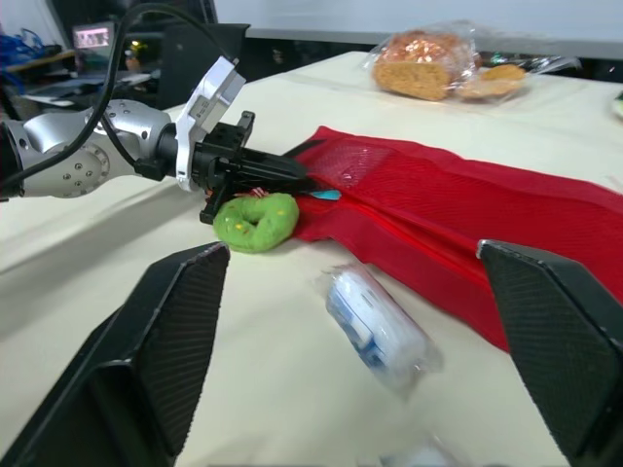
Question: Between the spot at pixel (425, 201) and the spot at pixel (414, 90), what's closest to the camera? Answer in a sentence.
Answer: It's the spot at pixel (425, 201).

Question: Between the spot at pixel (352, 206) and the spot at pixel (523, 107), what's closest to the camera? Answer in a sentence.
Answer: It's the spot at pixel (352, 206).

Question: Between the spot at pixel (557, 380) and the spot at pixel (206, 93), what's closest to the camera? Answer in a sentence.
Answer: It's the spot at pixel (557, 380).

Question: What's the distance to the spot at pixel (207, 182) from the camera position? Measure in metres. Tell me briefly.
Answer: About 0.339m.

